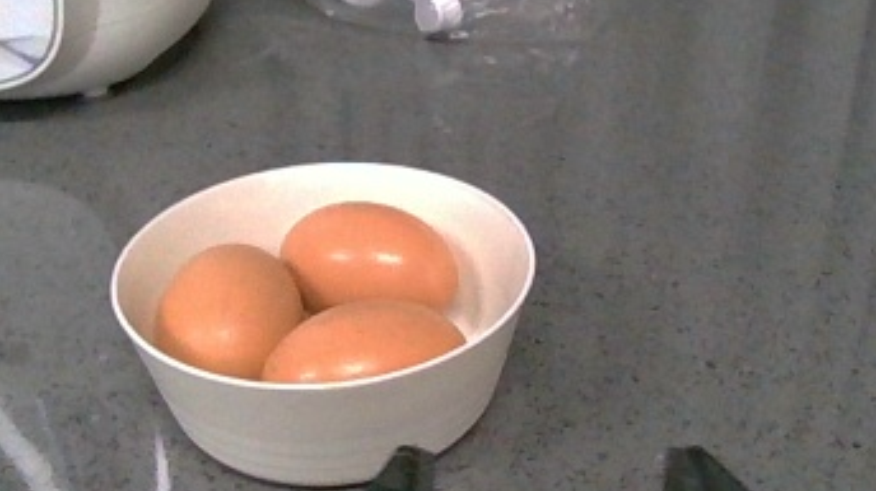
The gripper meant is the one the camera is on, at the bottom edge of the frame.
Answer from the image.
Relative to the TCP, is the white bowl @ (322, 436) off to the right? No
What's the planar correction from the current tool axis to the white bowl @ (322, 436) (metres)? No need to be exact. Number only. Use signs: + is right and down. (-0.04, 0.10)
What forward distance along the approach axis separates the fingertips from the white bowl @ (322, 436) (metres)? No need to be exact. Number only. 0.12
